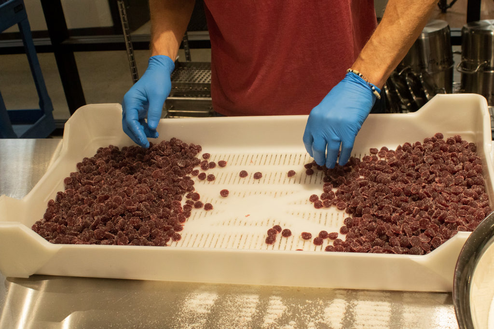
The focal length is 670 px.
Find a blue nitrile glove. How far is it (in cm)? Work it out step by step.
Location: (337, 120)
Edge pixels: (316, 162), (362, 79)
Size in the image = √((362 − 316)² + (162 − 79)²) = 95 px
Actual size ≈ 15.9 cm
Depth = focal length × actual size / size in the image = 670 × 15.9 / 95 = 112.1 cm
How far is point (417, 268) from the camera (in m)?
0.927
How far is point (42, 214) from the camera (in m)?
1.170
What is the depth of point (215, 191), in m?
1.214
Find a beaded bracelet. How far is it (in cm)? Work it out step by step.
Location: (366, 81)
Edge pixels: (348, 68), (380, 96)
Size in the image = √((380 − 348)² + (96 − 68)²) = 43 px
Actual size ≈ 7.2 cm
Depth = focal length × actual size / size in the image = 670 × 7.2 / 43 = 112.2 cm
